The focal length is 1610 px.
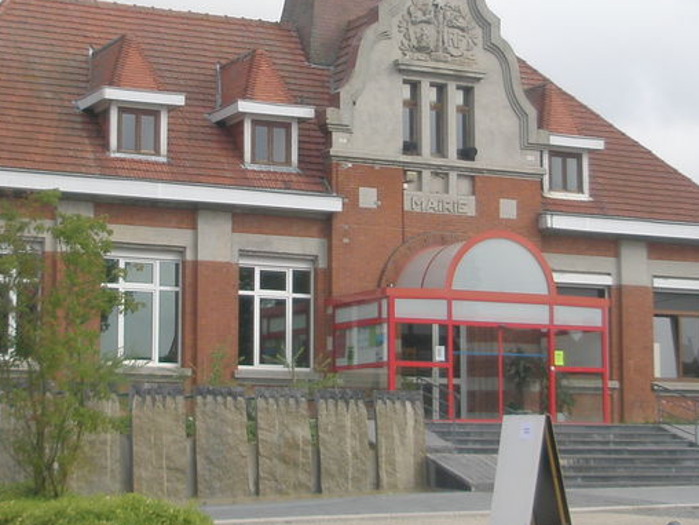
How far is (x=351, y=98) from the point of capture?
35445 mm

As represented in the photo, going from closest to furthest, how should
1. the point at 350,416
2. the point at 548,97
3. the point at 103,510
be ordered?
the point at 103,510, the point at 350,416, the point at 548,97

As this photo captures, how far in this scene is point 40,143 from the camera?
107 feet

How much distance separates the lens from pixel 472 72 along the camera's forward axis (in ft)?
121

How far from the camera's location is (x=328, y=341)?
1377 inches

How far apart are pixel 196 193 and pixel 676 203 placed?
1297cm

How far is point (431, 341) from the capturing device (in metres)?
34.1

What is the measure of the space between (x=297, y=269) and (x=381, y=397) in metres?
6.88

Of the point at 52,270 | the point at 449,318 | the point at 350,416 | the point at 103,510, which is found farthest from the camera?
the point at 449,318

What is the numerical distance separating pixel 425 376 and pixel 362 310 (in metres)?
1.92

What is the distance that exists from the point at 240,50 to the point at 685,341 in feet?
42.2

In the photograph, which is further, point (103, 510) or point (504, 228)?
point (504, 228)

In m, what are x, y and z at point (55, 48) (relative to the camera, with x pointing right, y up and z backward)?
(-6.47, 4.70, -35.27)

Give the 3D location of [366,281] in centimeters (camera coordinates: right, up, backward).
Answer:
(37, -42, -3516)

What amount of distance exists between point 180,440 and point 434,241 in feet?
35.6

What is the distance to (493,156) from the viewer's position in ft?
122

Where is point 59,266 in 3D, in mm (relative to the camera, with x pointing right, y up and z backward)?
(-4247, -59, -23483)

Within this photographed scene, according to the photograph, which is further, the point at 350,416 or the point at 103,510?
the point at 350,416

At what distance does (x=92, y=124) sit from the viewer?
3372cm

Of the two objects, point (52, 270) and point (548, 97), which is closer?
point (52, 270)

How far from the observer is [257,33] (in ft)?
126

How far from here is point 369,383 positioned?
110ft

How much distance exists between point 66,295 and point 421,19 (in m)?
17.3
